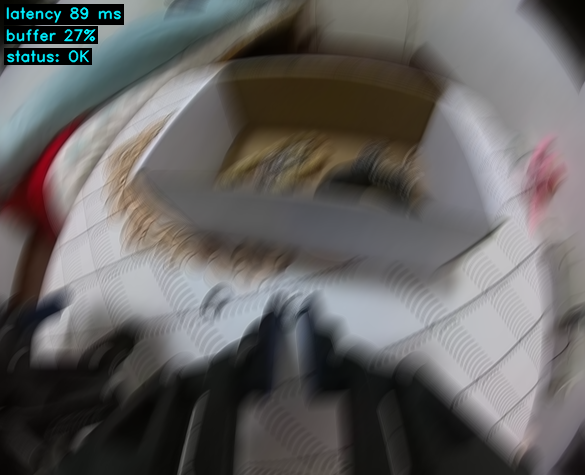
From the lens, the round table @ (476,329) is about 4 inches away.
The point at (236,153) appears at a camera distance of 7 inches.
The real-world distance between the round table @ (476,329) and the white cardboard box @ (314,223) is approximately 5 inches.
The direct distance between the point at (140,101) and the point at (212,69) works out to 11 inches.
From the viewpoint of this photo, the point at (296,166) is 7 inches away.
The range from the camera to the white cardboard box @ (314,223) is 4 inches.
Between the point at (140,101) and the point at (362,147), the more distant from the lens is the point at (140,101).
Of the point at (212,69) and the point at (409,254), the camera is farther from the point at (212,69).
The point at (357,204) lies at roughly 3 inches from the camera.
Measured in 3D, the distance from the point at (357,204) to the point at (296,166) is 4 inches.
